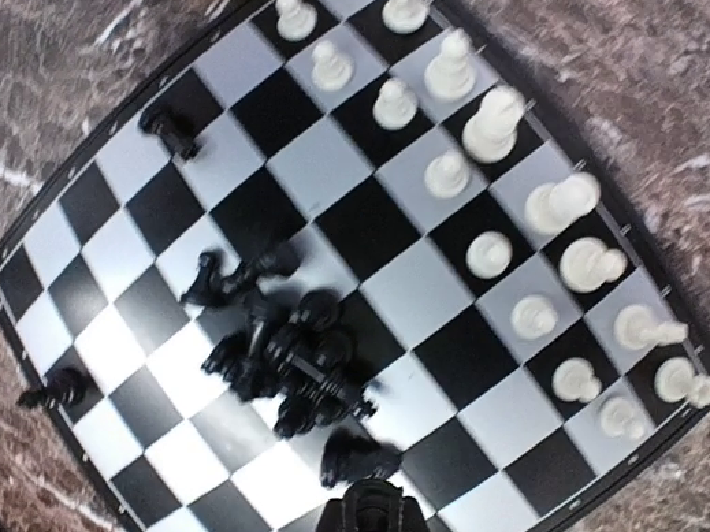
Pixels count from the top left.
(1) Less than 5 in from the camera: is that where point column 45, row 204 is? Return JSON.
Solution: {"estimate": false}
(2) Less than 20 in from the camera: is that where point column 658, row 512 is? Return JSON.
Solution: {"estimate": true}
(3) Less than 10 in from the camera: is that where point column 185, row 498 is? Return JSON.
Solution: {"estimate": true}
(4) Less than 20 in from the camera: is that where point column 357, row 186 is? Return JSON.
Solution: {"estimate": true}
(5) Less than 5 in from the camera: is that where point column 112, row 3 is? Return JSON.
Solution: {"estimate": false}
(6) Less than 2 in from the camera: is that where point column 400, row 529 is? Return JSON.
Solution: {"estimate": false}
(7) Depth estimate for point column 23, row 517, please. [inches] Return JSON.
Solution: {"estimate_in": 8.8}
